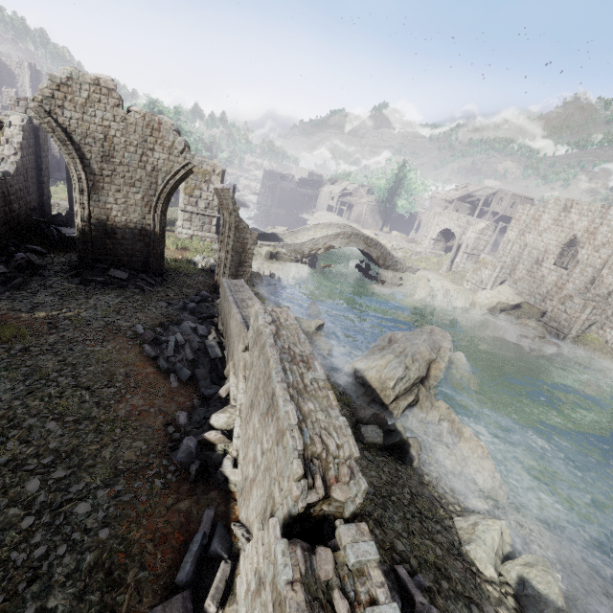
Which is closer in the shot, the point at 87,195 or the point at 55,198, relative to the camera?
the point at 87,195

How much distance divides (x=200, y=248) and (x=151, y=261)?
672 cm

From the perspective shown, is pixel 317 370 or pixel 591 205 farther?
pixel 591 205

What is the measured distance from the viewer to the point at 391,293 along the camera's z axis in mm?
30109

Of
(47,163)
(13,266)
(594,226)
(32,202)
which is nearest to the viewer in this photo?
(13,266)

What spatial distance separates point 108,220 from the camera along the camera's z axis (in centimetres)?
1312

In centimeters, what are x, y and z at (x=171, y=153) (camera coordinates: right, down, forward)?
(-563, -639, 1282)

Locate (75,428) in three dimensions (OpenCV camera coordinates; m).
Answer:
(-4.68, 2.47, 6.20)

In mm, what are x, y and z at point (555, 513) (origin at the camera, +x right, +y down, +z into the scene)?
(8572, 7151, 10570)

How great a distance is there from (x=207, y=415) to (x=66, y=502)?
2711 mm

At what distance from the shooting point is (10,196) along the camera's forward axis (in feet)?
50.4

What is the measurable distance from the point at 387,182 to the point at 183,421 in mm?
58756

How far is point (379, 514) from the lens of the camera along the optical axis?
6.45m

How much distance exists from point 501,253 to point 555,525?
2900 centimetres

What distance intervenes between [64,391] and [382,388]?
9660mm

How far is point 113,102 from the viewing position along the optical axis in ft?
37.5

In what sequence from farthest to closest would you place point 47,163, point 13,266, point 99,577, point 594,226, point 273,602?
1. point 594,226
2. point 47,163
3. point 13,266
4. point 99,577
5. point 273,602

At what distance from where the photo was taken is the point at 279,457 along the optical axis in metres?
3.84

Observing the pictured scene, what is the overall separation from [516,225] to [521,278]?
5.45 metres

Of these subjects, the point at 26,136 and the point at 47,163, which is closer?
the point at 26,136

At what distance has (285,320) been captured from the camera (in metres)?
6.64

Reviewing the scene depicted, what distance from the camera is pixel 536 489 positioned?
11.6 m

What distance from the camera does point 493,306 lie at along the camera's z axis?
28094 mm
